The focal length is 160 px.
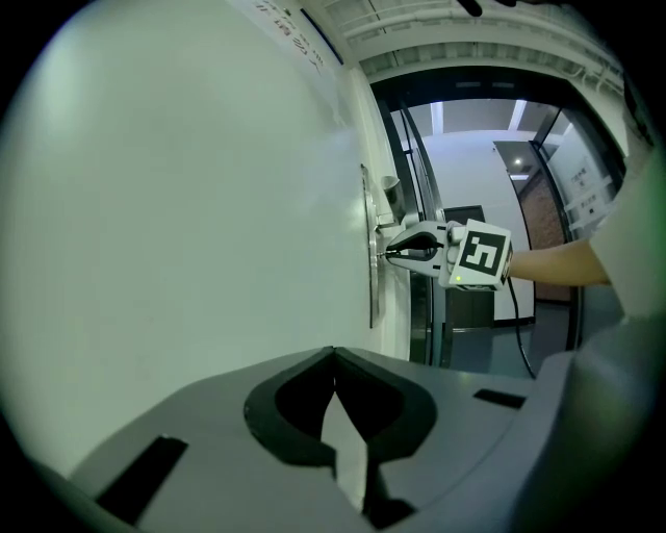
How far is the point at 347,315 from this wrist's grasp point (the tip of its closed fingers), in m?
0.080

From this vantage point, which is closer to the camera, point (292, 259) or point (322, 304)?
point (292, 259)

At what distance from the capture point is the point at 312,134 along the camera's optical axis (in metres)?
0.148

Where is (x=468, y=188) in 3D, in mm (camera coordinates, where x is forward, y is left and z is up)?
(2168, -2509, 1446)

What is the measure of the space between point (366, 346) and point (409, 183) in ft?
2.156

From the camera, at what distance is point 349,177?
23.0cm

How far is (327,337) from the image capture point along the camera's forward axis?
0.149 m

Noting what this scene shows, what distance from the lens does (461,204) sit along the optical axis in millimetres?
2239

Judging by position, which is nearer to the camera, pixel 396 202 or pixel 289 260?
pixel 289 260

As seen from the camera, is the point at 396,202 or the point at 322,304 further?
the point at 396,202

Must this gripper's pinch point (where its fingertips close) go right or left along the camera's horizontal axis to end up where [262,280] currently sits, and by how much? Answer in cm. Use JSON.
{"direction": "left", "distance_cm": 5.1}

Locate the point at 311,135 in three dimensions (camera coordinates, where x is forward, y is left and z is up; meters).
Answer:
(0.146, 0.023, 0.149)

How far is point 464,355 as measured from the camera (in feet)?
5.150

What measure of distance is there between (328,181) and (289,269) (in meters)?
0.122

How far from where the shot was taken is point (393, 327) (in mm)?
317

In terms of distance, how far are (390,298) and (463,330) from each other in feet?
9.825

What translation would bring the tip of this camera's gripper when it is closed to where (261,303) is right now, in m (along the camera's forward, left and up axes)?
(-0.021, 0.051, 0.032)

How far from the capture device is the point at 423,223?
0.248 meters

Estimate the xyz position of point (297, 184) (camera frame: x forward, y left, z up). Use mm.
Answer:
(124, 30, 71)

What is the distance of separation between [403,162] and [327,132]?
60.7 centimetres

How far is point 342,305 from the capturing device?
182 millimetres

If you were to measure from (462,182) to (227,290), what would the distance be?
11.945 ft

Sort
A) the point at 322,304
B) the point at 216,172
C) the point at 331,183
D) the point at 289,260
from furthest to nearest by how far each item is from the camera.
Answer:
1. the point at 331,183
2. the point at 322,304
3. the point at 289,260
4. the point at 216,172

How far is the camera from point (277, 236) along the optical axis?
0.342 feet

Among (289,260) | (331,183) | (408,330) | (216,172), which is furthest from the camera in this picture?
(408,330)

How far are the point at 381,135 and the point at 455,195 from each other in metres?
2.946

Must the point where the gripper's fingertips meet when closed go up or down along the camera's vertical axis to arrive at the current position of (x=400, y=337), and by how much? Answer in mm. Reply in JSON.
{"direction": "down", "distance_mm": 107}
